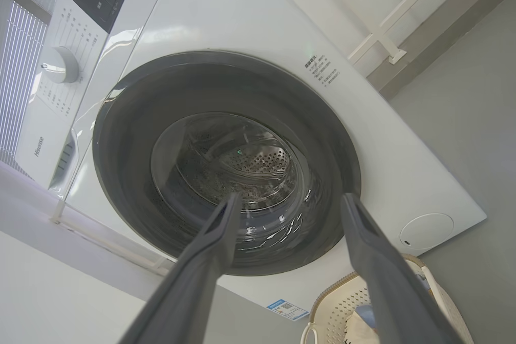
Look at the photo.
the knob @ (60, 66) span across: 6 centimetres
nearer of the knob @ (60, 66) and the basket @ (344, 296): the knob
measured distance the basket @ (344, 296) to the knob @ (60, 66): 68 centimetres
